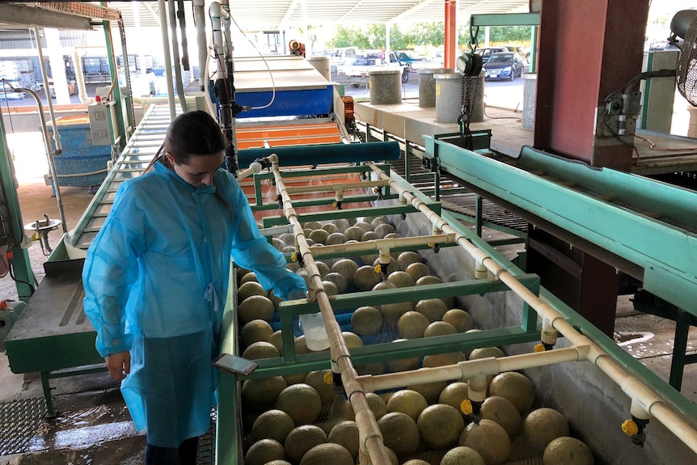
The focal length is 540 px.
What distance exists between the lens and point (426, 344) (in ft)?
7.13

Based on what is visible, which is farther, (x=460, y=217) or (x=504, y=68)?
(x=504, y=68)

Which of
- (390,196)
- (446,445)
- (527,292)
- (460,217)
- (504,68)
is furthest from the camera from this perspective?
(504,68)

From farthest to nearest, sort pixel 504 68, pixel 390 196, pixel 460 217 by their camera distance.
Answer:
pixel 504 68, pixel 460 217, pixel 390 196

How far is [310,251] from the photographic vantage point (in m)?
2.59

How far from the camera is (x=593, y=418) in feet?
7.64

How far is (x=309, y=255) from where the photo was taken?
2506 mm

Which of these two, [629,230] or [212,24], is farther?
[212,24]

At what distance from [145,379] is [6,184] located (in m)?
2.73

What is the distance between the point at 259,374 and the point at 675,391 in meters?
1.52

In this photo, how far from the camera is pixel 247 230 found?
2555mm

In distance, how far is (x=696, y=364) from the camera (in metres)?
4.25

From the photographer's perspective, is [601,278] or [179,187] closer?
[179,187]

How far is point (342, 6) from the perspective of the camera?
20156 millimetres

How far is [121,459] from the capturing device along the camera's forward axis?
3.45 metres

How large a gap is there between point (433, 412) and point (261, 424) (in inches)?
31.6

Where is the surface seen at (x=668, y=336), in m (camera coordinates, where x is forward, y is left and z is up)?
(4.68, -2.78, -0.91)

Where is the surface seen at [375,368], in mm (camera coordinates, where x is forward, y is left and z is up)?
(3082, -155, -778)

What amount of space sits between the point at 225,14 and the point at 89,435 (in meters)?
2.94

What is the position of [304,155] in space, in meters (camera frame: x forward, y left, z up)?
(4.46, 0.37, 0.64)

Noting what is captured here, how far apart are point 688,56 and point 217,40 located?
2.68 meters

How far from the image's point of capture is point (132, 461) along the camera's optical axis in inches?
135

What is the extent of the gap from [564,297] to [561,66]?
1.74 meters
